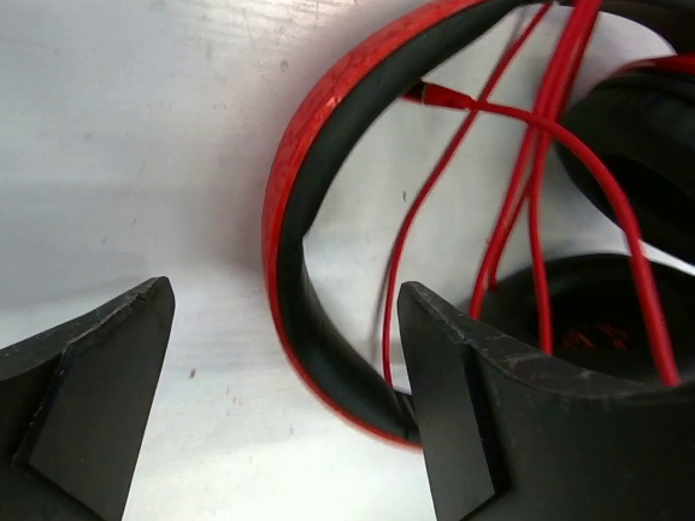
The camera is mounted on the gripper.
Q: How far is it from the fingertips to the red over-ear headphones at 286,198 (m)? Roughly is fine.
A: 0.03
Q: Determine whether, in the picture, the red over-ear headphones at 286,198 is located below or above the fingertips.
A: above
